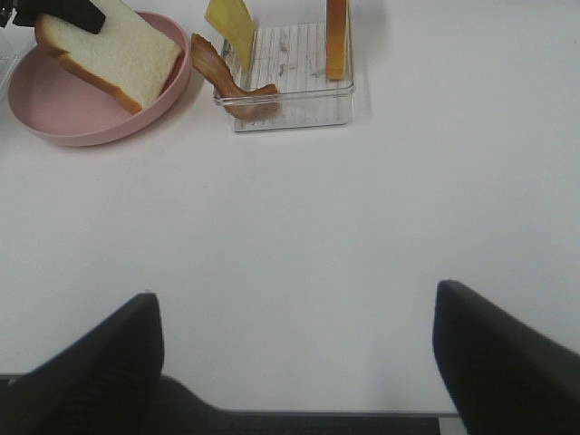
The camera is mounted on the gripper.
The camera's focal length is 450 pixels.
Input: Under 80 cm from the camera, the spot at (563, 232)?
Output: Yes
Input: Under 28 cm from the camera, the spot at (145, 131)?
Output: No
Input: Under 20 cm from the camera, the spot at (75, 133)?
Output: No
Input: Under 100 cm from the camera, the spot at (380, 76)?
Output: Yes
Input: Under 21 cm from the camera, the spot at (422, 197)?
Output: No
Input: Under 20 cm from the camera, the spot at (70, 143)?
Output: No
